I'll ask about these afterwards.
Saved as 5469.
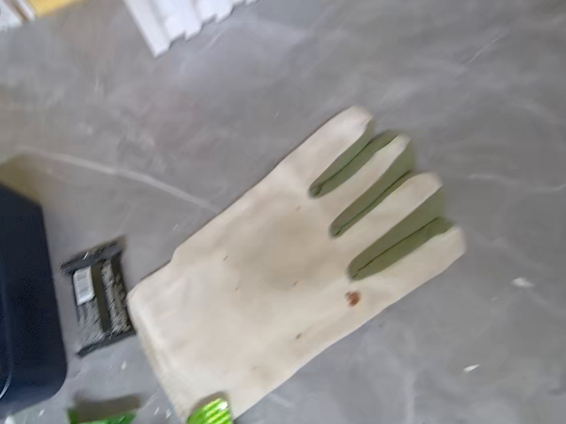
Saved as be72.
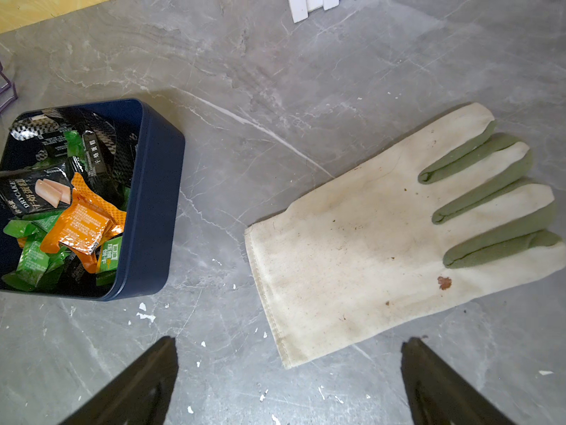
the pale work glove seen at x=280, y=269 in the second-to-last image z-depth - 25 centimeters.
